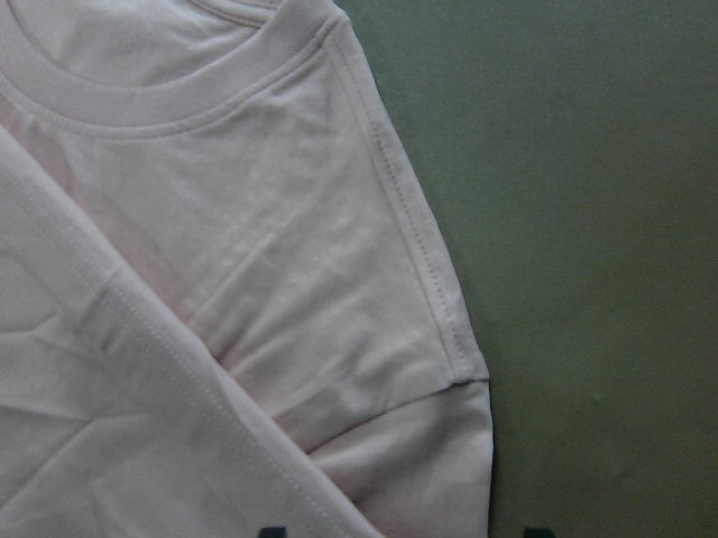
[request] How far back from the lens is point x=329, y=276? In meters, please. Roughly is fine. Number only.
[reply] 0.17
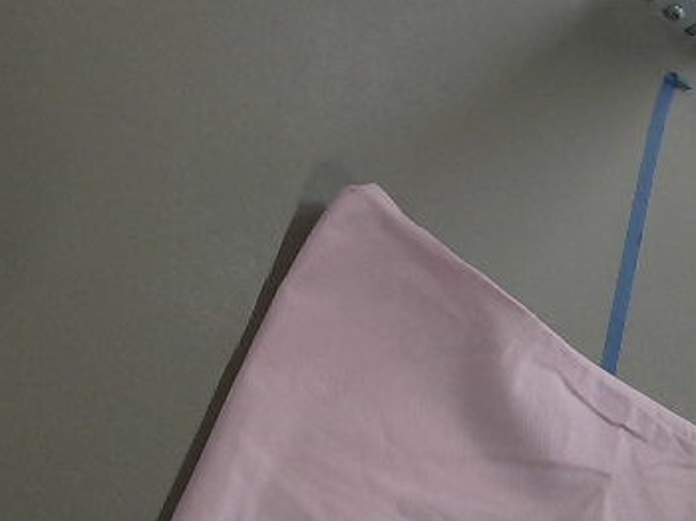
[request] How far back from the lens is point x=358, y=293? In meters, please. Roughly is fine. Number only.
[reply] 0.35
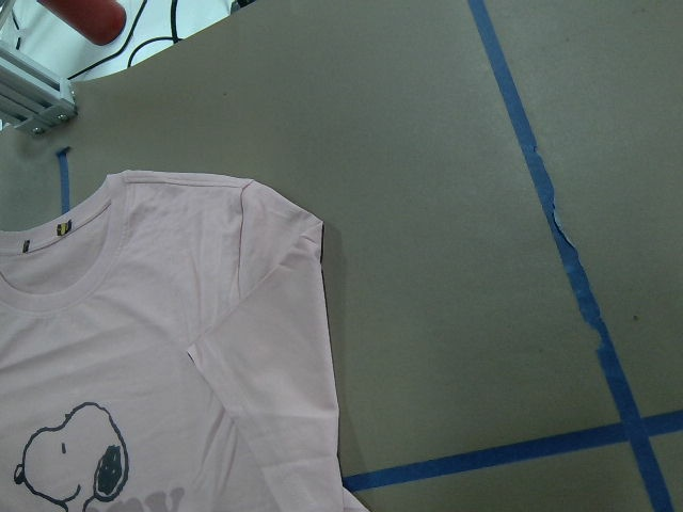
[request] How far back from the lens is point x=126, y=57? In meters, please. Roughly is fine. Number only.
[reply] 0.64
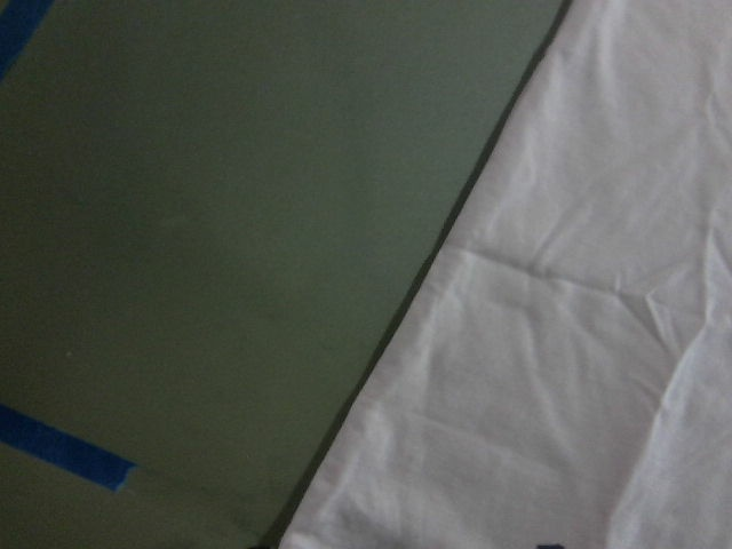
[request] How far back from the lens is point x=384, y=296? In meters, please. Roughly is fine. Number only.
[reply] 0.18
